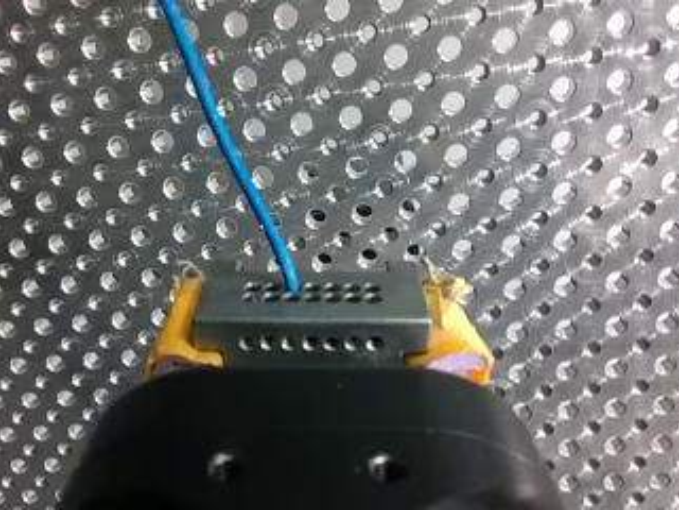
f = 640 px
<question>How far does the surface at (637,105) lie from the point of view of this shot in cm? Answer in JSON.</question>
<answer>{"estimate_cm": 24.7}</answer>
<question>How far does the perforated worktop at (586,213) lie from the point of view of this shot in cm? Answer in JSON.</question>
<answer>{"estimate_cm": 26.5}</answer>
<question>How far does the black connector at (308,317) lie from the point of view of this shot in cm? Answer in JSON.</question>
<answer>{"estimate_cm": 11.4}</answer>
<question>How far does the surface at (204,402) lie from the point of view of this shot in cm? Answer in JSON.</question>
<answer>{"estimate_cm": 8.1}</answer>
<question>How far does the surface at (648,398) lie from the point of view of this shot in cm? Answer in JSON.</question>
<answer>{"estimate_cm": 28.7}</answer>
